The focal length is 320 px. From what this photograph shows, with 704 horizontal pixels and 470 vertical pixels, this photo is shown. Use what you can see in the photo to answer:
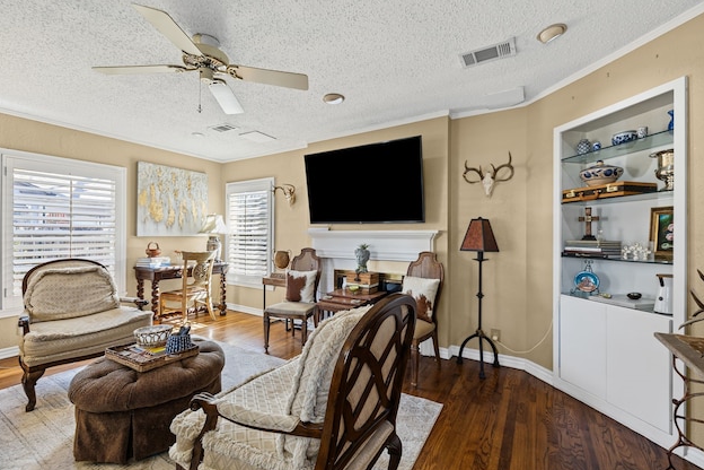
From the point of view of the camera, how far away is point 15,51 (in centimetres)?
239

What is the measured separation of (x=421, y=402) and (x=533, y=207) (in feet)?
6.95

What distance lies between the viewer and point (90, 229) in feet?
13.7

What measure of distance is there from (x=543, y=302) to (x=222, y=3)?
3.47 metres

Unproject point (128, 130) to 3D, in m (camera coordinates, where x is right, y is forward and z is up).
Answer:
(-2.94, 4.22, 1.37)

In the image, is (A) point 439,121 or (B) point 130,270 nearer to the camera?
(A) point 439,121

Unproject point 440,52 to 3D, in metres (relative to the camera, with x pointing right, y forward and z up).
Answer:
(0.66, 2.40, 1.36)

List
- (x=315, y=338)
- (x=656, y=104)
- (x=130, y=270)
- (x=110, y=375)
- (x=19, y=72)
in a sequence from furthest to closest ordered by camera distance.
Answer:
(x=130, y=270)
(x=19, y=72)
(x=656, y=104)
(x=110, y=375)
(x=315, y=338)

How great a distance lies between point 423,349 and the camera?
12.0 feet

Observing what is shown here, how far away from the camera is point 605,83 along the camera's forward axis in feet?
8.29

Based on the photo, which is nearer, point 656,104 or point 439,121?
point 656,104

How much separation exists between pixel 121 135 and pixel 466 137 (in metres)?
4.51

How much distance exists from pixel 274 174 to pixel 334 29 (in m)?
3.29

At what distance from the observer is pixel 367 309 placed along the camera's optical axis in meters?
1.29

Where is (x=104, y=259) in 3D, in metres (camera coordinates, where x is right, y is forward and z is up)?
(-3.34, 4.33, -0.33)

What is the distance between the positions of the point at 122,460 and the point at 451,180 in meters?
3.57

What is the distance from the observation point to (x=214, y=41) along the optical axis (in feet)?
7.29

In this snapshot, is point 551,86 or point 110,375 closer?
point 110,375

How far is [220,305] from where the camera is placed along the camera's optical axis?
5.36 meters

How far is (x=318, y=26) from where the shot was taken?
6.94 ft

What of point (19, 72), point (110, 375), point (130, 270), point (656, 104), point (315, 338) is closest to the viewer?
point (315, 338)

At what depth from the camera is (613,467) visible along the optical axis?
6.15 ft

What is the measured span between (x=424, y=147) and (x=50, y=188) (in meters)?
4.44
